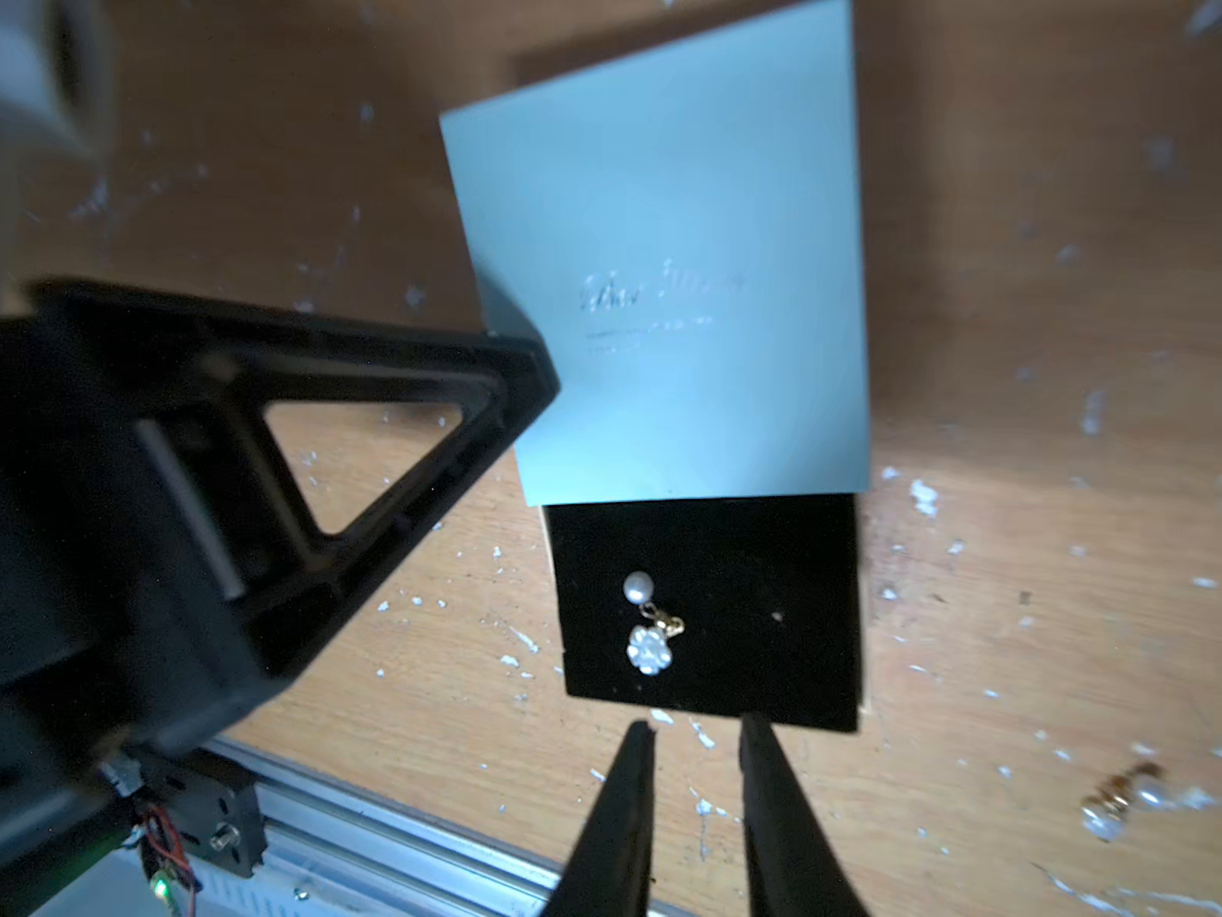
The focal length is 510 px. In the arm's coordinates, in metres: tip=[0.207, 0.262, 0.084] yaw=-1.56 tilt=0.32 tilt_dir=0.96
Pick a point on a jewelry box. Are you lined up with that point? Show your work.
Jewelry box: at (658, 200)
Where the gripper would land: (742, 619)
Error right in the image ≈ -0.022 m
Error up in the image ≈ 0.093 m
Image right, in the arm's axes = (cos(yaw), sin(yaw)) = (cos(-1.56), sin(-1.56)) = (0.011, -1.000)
Image up, in the arm's axes = (-sin(yaw), cos(yaw)) = (1.000, 0.011)
Move = error right * image right + error up * image up = -0.022 * (0.011, -1.000) + 0.093 * (1.000, 0.011) = (0.093, 0.023) m
New position = tip + move = (0.207, 0.262) + (0.093, 0.023) = (0.300, 0.285) m
Length of the move = sqrt(0.093^2 + 0.023^2) = 0.096 m
Lined up (within 0.02 m)? 0.096 >= 0.02, so no
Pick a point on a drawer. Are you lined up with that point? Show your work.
Drawer: at (784, 555)
Where the gripper would land: (742, 619)
Error right in the image ≈ 0.009 m
Error up in the image ≈ 0.018 m
Image right, in the arm's axes = (cos(yaw), sin(yaw)) = (cos(-1.56), sin(-1.56)) = (0.011, -1.000)
Image up, in the arm's axes = (-sin(yaw), cos(yaw)) = (1.000, 0.011)
Move = error right * image right + error up * image up = 0.009 * (0.011, -1.000) + 0.018 * (1.000, 0.011) = (0.018, -0.009) m
New position = tip + move = (0.207, 0.262) + (0.018, -0.009) = (0.225, 0.253) m
Length of the move = sqrt(0.018^2 + (-0.009)^2) = 0.02012 m
Lined up (within 0.02 m)? 0.02012 >= 0.02, so no
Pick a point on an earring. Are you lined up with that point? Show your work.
Earring: at (655, 636)
Where the gripper would land: (742, 619)
Error right in the image ≈ -0.024 m
Error up in the image ≈ -0.009 m
Image right, in the arm's axes = (cos(yaw), sin(yaw)) = (cos(-1.56), sin(-1.56)) = (0.011, -1.000)
Image up, in the arm's axes = (-sin(yaw), cos(yaw)) = (1.000, 0.011)
Move = error right * image right + error up * image up = -0.024 * (0.011, -1.000) + (-0.009) * (1.000, 0.011) = (-0.009, 0.024) m
New position = tip + move = (0.207, 0.262) + (-0.009, 0.024) = (0.198, 0.286) m
Length of the move = sqrt((-0.009)^2 + 0.024^2) = 0.026 m
Lined up (within 0.02 m)? 0.026 >= 0.02, so no
